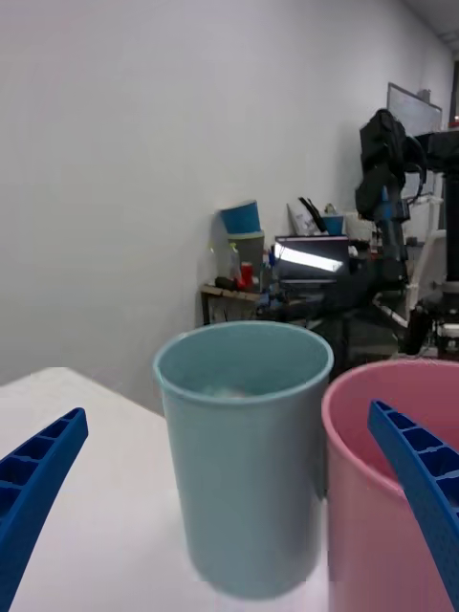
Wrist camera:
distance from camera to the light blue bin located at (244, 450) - 0.29 metres
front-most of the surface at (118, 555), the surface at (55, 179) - The surface at (118, 555)
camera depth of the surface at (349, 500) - 0.22 metres
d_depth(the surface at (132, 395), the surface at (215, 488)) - 1.39 metres
